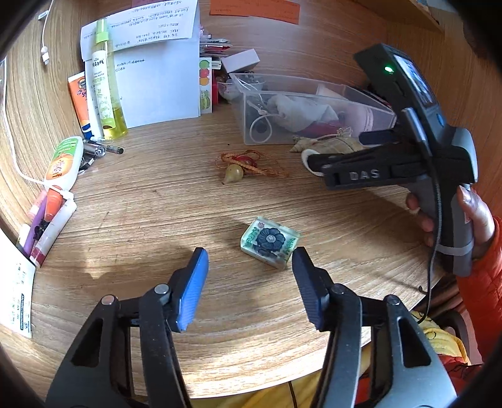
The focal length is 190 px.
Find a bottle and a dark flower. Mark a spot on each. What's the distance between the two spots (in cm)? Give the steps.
Bottle: pixel (114, 125), depth ≈ 23.5 cm
Dark flower: pixel (270, 240), depth ≈ 12.6 cm
Gap in the image plane ≈ 27.8 cm
Depth gap = 23.5 - 12.6 = 10.9 cm
Total distance = √(gap in the image plane² + depth gap²) = √(27.8² + 10.9²) = 29.9 cm
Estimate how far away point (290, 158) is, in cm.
22.4
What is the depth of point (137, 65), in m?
0.212
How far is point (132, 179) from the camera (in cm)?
18.1
